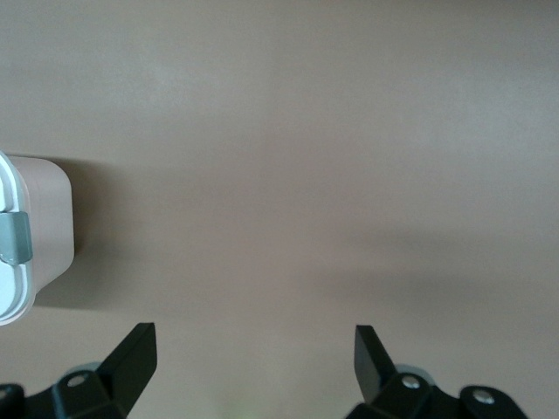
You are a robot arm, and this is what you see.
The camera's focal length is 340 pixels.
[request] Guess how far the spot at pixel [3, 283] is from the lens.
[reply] Maybe 42.1cm.
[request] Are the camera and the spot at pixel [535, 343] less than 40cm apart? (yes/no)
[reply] No.
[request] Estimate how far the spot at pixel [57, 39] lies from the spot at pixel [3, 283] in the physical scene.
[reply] Roughly 36.0cm.
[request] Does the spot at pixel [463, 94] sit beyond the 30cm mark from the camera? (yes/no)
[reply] Yes.
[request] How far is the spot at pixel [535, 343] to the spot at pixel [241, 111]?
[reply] It's about 65.1cm.
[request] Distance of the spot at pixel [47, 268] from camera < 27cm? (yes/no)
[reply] No.
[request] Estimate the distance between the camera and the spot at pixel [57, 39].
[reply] I'd estimate 50.6cm.
